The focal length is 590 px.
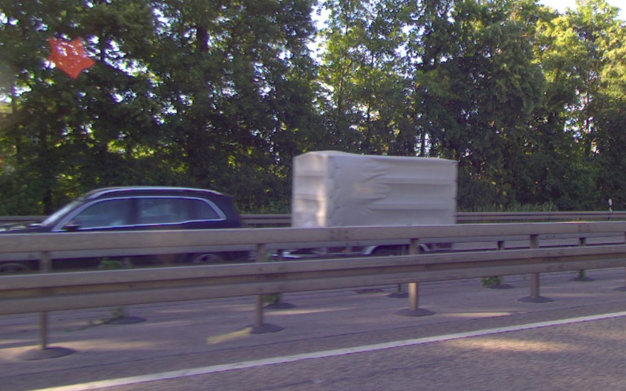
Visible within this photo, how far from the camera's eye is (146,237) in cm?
579

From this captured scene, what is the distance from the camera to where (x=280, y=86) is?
890 inches

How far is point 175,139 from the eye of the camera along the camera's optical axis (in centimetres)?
2184

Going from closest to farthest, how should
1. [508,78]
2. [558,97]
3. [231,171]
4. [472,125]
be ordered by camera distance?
[231,171]
[508,78]
[472,125]
[558,97]

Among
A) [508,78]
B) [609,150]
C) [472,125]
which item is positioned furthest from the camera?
[609,150]

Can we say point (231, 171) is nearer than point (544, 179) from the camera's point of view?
Yes

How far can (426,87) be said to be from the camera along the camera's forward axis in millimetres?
24792

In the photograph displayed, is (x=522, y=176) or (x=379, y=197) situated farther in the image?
(x=522, y=176)

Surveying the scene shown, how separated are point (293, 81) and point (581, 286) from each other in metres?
16.2

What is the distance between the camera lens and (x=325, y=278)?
628cm

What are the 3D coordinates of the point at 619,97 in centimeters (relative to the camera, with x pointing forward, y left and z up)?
(3199, -1750, 538)

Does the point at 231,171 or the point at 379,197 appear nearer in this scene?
the point at 379,197

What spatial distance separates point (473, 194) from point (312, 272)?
23.7 feet

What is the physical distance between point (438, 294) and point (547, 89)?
2615 cm

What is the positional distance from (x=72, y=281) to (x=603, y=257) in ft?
22.4

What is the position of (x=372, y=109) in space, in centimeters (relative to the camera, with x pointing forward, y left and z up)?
(3068, -317, 434)

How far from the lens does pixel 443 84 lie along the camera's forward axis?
86.7ft

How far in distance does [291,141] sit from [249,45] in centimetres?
452

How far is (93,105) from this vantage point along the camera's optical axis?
20055 mm

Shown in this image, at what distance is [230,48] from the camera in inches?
860

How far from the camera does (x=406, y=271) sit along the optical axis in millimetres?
6736

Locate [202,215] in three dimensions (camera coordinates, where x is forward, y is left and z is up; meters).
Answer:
(10.51, 1.93, -0.34)

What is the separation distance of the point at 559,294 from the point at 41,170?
705 inches
